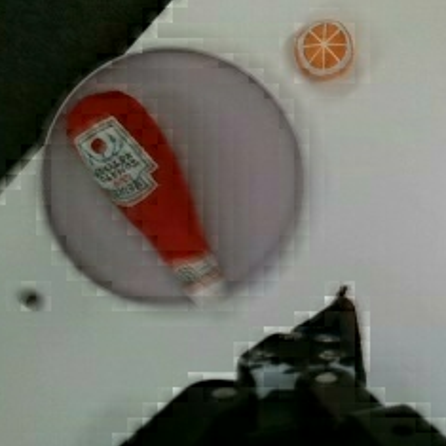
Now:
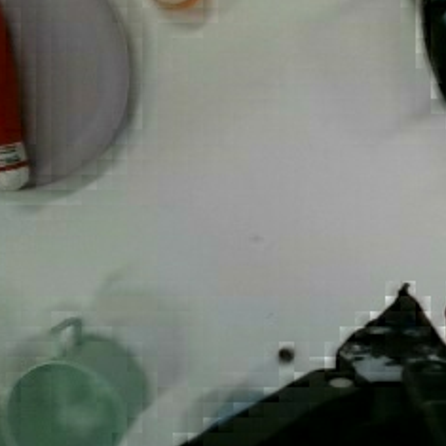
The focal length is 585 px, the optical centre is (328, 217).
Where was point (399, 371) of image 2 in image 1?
on the gripper
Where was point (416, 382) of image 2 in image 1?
on the gripper
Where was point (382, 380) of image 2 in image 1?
on the gripper
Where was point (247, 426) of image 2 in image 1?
on the gripper
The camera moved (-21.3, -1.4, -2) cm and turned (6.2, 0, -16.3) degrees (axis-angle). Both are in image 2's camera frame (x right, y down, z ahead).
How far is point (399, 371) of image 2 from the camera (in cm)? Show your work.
In image 1: it moves with the camera, so can't triangulate
Estimated depth ≈ 11.3 cm
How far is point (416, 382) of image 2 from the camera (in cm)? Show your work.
In image 1: it moves with the camera, so can't triangulate
Estimated depth ≈ 10.7 cm
